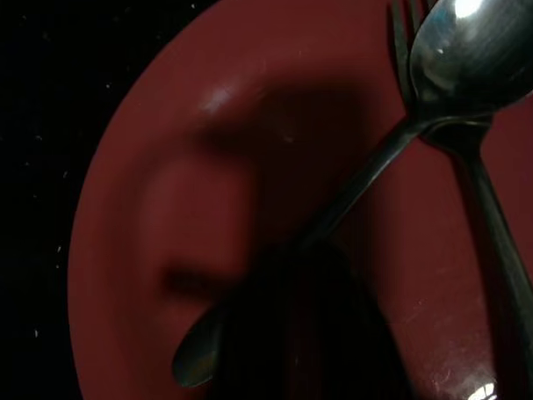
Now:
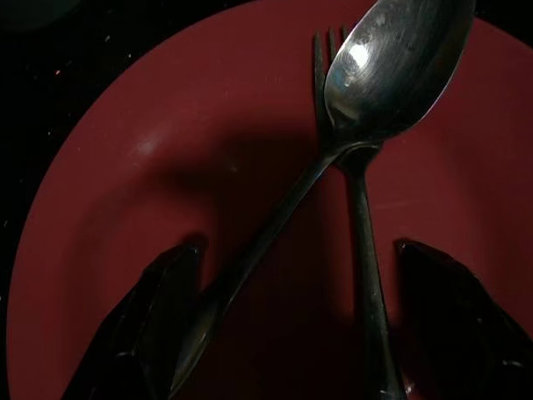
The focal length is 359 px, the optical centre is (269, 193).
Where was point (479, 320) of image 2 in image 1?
on the gripper
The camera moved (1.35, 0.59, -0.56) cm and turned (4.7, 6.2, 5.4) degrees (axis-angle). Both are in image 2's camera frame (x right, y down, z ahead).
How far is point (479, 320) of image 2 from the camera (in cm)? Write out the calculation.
Match in image 1: it moves with the camera, so can't triangulate
Depth by eye: about 7.2 cm
